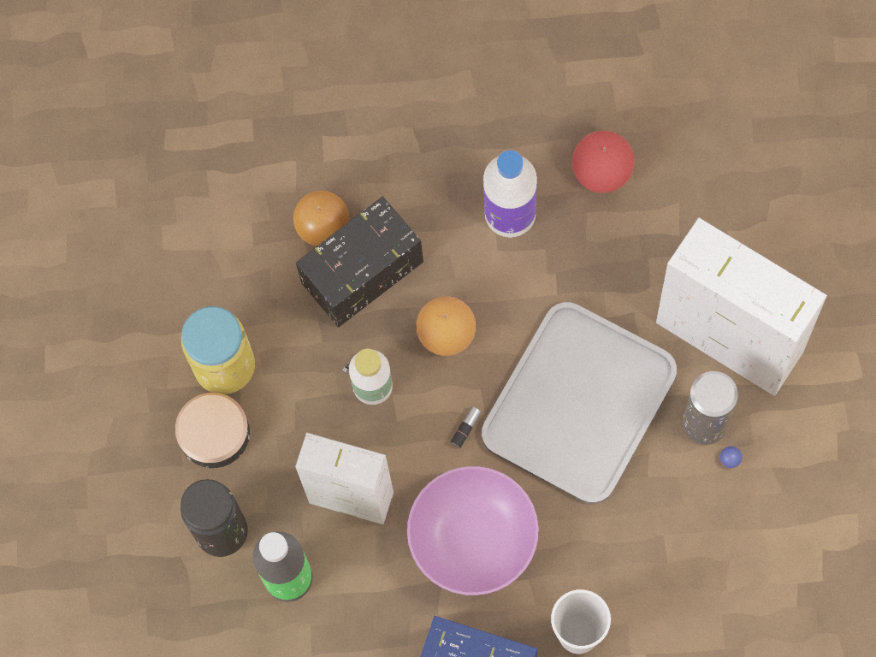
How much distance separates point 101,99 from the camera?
111.92 inches

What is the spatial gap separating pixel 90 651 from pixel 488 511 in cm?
48.7

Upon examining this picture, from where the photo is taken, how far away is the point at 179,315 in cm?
275.5

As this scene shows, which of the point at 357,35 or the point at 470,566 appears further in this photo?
the point at 357,35

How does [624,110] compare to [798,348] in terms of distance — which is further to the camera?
[624,110]

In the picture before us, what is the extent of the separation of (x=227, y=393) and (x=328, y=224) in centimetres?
23.4

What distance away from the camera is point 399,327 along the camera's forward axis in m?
2.74

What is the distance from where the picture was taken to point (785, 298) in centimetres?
250.6

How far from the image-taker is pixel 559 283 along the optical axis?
2.75 meters

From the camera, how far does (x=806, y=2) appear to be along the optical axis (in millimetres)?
2851

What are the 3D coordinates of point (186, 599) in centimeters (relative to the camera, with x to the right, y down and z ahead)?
(-29.2, 31.4, 265.1)

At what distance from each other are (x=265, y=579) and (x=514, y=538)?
0.30 meters

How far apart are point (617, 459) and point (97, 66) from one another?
2.674 feet

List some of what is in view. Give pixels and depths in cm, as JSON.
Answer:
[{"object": "bottle", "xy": [282, 566], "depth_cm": 250.9}]

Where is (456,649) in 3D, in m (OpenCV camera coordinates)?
(0.021, 0.359, 2.556)

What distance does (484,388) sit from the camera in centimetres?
271.5

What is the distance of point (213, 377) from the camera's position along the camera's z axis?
2650 mm
